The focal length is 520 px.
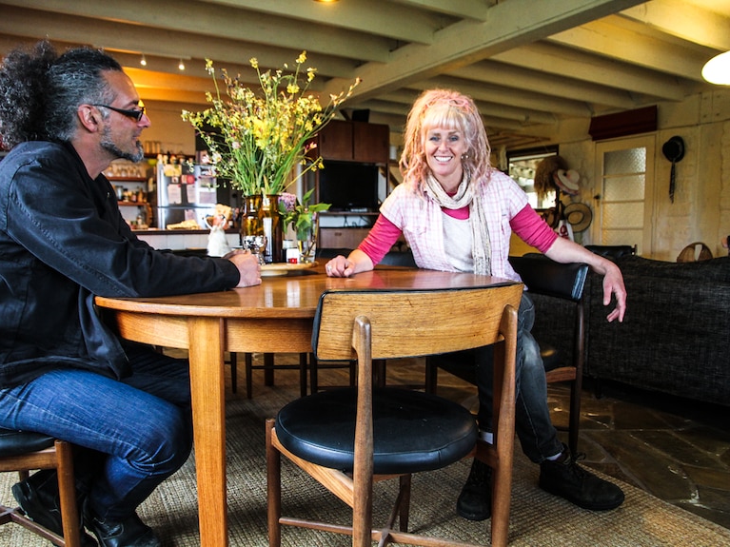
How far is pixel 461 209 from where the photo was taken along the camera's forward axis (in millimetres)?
1963

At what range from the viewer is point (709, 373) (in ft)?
8.75

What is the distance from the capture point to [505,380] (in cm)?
122

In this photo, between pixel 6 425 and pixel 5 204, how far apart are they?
1.68ft

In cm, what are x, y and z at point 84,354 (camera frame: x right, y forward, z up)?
(-71, 129, -20)

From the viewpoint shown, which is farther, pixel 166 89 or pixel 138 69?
pixel 166 89

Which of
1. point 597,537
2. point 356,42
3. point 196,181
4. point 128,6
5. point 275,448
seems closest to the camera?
point 275,448

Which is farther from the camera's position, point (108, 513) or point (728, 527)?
point (728, 527)

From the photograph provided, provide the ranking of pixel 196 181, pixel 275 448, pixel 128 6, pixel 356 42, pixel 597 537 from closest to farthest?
pixel 275 448 < pixel 597 537 < pixel 128 6 < pixel 356 42 < pixel 196 181

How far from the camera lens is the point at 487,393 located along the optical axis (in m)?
1.69

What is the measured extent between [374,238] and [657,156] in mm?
8105

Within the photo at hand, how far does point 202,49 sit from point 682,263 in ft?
15.5

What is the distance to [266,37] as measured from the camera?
4.85 metres

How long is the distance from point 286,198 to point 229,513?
3.85 ft

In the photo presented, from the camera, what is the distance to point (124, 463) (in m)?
1.29

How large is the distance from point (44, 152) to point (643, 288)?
2854 mm

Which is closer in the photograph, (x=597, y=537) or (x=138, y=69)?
(x=597, y=537)

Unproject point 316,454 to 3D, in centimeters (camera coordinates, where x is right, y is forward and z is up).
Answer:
(-10, 108, -38)

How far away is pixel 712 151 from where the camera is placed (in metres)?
7.81

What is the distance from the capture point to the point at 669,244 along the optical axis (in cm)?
833

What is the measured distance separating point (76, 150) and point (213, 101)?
744mm

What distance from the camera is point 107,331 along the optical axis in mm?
1250

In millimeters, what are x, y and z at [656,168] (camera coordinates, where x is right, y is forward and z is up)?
(4664, 8508, 1679)
